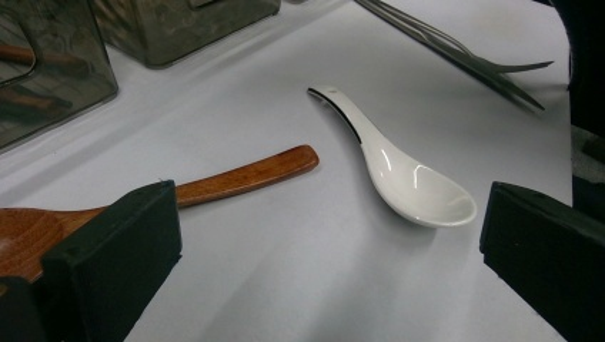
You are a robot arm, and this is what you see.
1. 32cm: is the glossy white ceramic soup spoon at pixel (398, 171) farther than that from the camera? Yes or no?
No.
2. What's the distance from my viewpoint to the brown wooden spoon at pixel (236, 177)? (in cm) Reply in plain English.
It's 15cm away.
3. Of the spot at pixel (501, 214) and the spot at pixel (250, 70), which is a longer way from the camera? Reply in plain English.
The spot at pixel (250, 70), I'd say.
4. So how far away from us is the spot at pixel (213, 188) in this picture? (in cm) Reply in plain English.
Somewhere near 15cm.
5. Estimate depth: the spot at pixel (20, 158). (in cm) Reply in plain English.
Somewhere near 15cm.
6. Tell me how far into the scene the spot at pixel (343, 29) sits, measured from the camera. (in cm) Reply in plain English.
Roughly 29cm.
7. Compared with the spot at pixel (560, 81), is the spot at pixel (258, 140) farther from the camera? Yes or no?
No.
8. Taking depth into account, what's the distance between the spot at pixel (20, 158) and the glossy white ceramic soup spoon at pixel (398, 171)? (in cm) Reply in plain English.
That's roughly 19cm.
